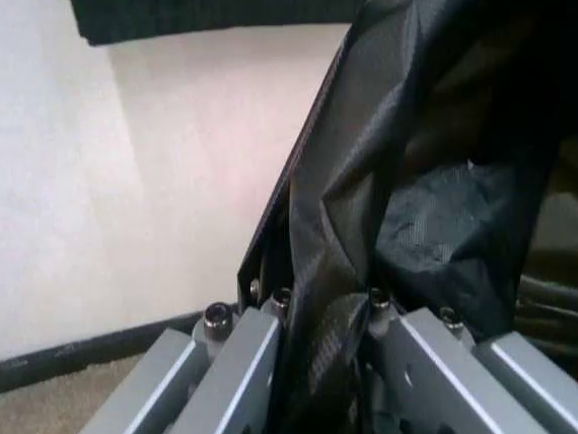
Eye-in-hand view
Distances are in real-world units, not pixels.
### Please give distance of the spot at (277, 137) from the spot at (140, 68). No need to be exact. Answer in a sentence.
It comes to 16 cm.

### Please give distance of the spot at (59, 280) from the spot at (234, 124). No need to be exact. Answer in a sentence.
It comes to 27 cm.

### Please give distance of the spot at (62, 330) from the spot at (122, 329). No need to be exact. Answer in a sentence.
It comes to 8 cm.

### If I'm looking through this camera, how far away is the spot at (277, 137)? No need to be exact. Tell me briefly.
About 39 cm from the camera.

